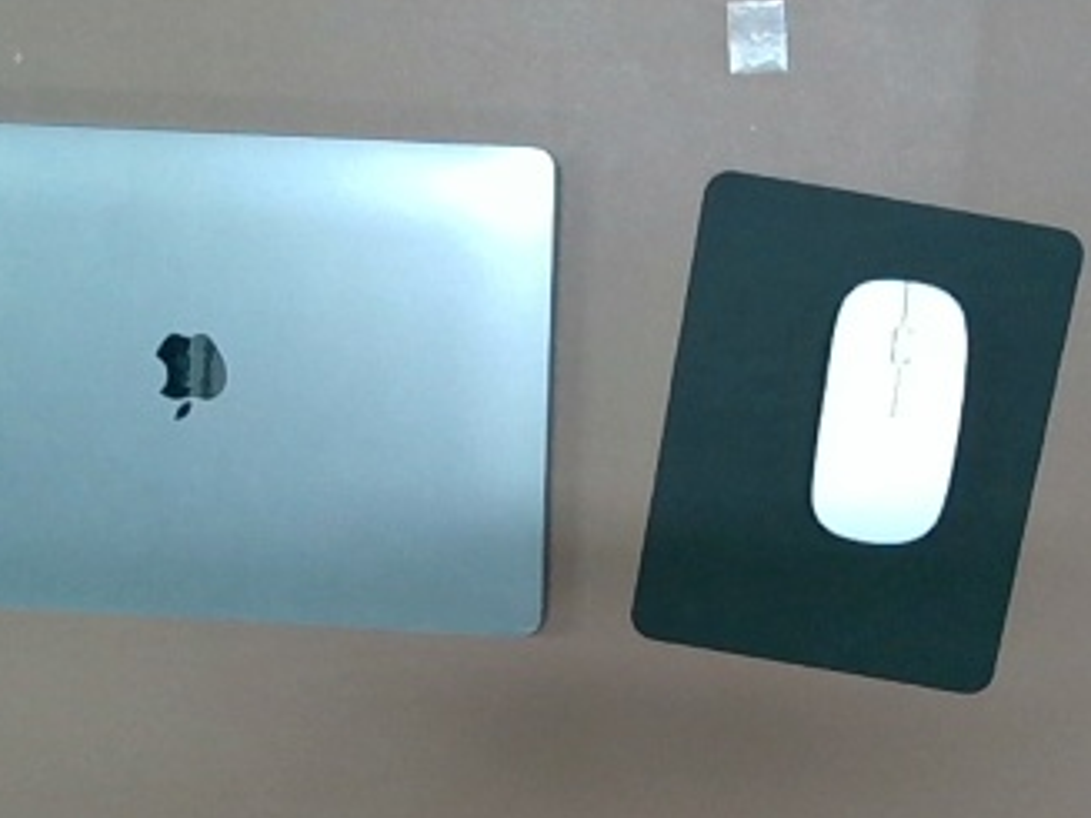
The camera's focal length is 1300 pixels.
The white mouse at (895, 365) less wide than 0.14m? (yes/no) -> yes
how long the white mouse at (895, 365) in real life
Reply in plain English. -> It comes to about 0.113m.
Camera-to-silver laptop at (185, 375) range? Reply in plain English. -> The camera is 0.556m from the silver laptop at (185, 375).
